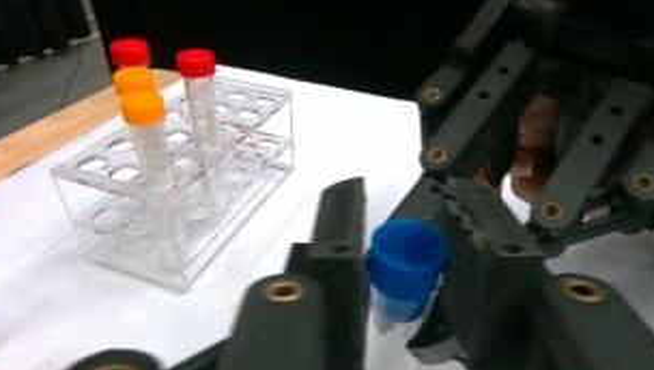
- spatial distance the blue cap at (407, 259) to the surface at (54, 13) (inches): 104.1
- point-to-point distance the surface at (222, 186)–the surface at (209, 130) (inches): 1.7
- the blue cap at (407, 259) camera depth (inches): 3.6
- depth diff the surface at (209, 130) - the surface at (633, 93) (inches): 7.2
- depth of the surface at (76, 214) (inches): 14.3
- measured distance the surface at (633, 93) to the surface at (20, 349) (inches): 12.3
